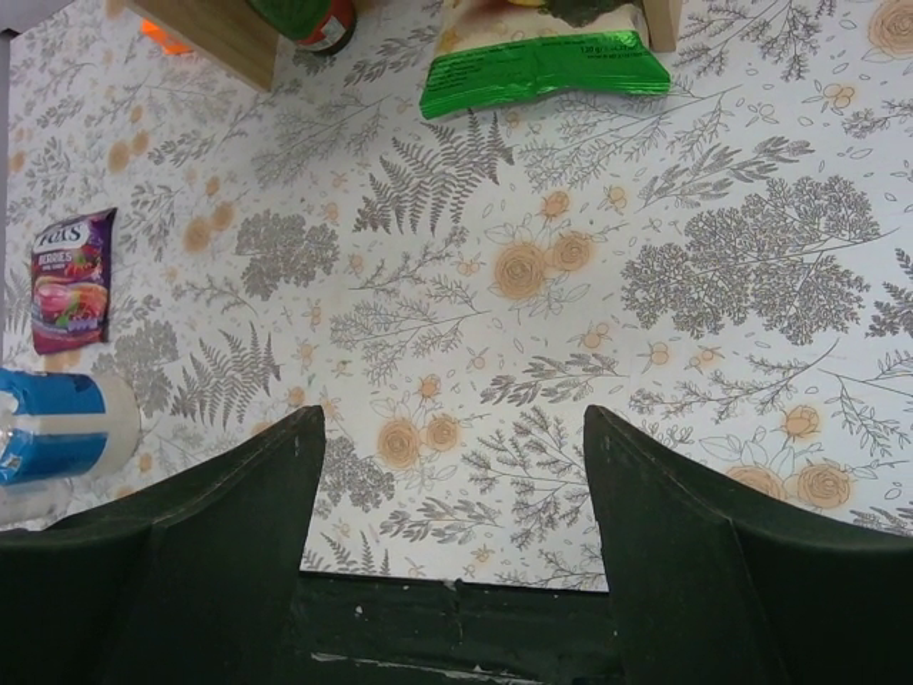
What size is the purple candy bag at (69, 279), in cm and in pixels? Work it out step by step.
Real size ≈ 15.6 cm
Endpoints: (65, 350), (74, 218)
Size in the image = √((74 - 65)² + (350 - 218)²) = 132 px
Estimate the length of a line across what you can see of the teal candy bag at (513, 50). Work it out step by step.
Real size ≈ 14.8 cm
Endpoints: (433, 59), (648, 37)
Size in the image = √((648 - 433)² + (59 - 37)²) = 216 px
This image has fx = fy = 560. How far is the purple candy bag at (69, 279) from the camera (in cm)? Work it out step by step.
Depth = focal length × real size / size in the image = 560 × 15.6 / 132 = 66.2 cm
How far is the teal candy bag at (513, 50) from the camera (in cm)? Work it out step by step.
Depth = focal length × real size / size in the image = 560 × 14.8 / 216 = 38.4 cm
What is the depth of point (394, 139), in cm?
48.9
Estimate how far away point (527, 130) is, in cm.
43.5
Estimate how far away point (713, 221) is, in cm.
37.2
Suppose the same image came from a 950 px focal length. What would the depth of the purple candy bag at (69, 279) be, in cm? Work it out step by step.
Depth = focal length × real size / size in the image = 950 × 15.6 / 132 = 112.3 cm
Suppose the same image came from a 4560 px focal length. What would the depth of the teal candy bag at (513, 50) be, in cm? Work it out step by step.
Depth = focal length × real size / size in the image = 4560 × 14.8 / 216 = 312.4 cm
